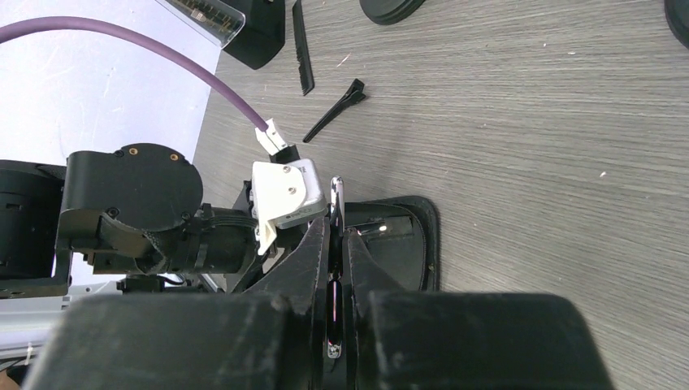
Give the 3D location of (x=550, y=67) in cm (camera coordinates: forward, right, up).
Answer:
(25.8, 15.1, 9.6)

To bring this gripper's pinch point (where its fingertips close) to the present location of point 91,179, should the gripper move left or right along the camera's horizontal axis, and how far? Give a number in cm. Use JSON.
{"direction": "left", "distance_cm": 13.7}

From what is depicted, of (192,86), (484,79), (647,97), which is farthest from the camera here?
(192,86)

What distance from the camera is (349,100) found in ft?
1.303

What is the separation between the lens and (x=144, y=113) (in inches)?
28.75

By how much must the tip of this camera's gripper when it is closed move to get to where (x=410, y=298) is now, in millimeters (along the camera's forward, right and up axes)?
(-116, 9, 7)

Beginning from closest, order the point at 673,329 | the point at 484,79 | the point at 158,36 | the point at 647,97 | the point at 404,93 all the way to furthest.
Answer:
the point at 673,329
the point at 647,97
the point at 484,79
the point at 404,93
the point at 158,36

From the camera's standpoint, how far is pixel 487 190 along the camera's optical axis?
27.9 centimetres

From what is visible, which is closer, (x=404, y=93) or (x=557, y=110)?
(x=557, y=110)

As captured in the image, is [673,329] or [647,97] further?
[647,97]

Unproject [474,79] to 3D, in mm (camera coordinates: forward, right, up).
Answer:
(301, 110, 101)

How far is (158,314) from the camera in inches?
1.30

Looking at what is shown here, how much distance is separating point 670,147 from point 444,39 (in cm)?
20.0

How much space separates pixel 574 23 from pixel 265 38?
0.423m

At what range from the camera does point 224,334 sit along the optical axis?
3.2 centimetres

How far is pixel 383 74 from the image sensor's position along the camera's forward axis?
381mm

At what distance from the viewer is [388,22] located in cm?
38.1

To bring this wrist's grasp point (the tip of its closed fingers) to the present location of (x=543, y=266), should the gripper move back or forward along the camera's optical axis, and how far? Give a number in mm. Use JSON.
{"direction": "forward", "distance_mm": 92}

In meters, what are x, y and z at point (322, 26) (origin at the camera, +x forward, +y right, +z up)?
(0.480, -0.034, 0.233)

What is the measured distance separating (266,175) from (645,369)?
26.1cm

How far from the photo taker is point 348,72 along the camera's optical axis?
1.392ft

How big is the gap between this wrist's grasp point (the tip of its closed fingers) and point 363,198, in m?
0.227

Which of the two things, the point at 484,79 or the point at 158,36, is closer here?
the point at 484,79

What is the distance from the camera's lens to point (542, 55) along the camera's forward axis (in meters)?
0.263

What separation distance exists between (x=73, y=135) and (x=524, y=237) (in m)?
0.787

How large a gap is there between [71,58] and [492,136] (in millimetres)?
741

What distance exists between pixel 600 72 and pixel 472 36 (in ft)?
0.369
